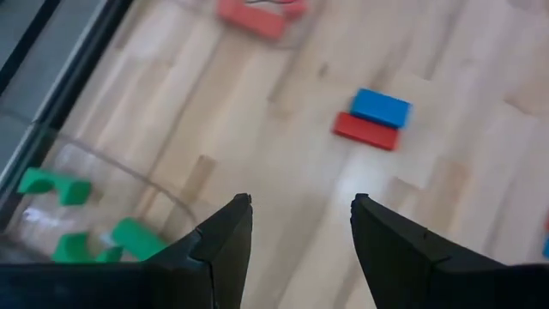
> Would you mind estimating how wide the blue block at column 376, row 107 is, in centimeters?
3.2 centimeters
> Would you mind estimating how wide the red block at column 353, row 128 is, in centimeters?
2.5 centimeters
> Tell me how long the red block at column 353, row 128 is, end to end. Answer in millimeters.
75 millimeters
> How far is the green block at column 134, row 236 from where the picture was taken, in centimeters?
30.8 centimeters
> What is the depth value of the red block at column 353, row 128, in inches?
12.9 inches
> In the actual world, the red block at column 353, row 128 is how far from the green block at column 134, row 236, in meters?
0.279 meters
